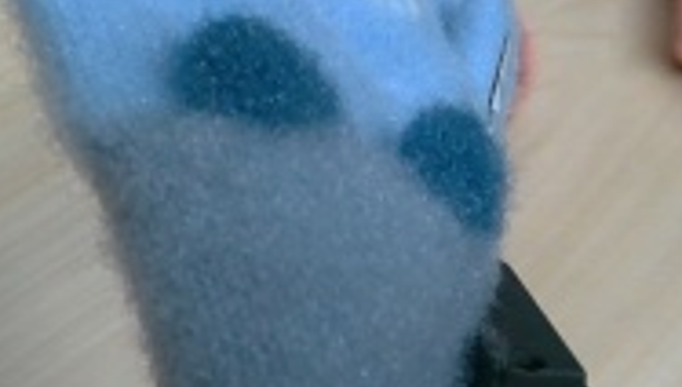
Depth estimate for pixel [614, 166], please. (Unit: cm) Answer: 29.8 cm
Depth estimate for pixel [304, 308], please. (Unit: cm) Answer: 7.1 cm
Depth estimate for pixel [187, 198], please. (Unit: cm) Answer: 7.1 cm
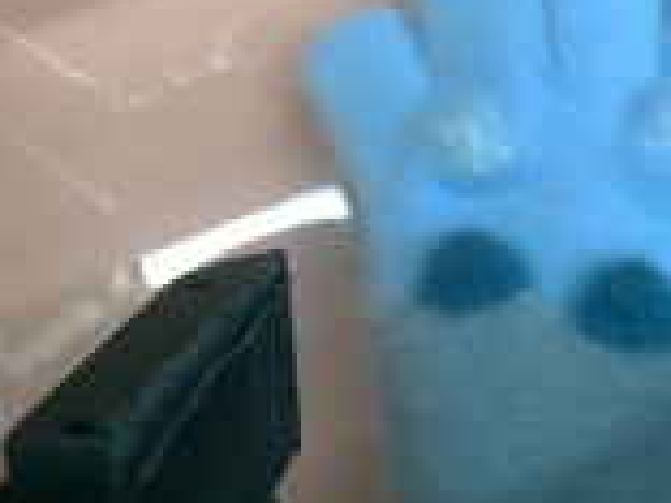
Depth estimate for the fuzzy blue glove located at [638, 165], please. (Unit: cm) Answer: 13.0 cm
Depth estimate for pixel [62, 96], please. (Unit: cm) Answer: 16.8 cm
Depth estimate for pixel [36, 389], please. (Unit: cm) Answer: 15.7 cm
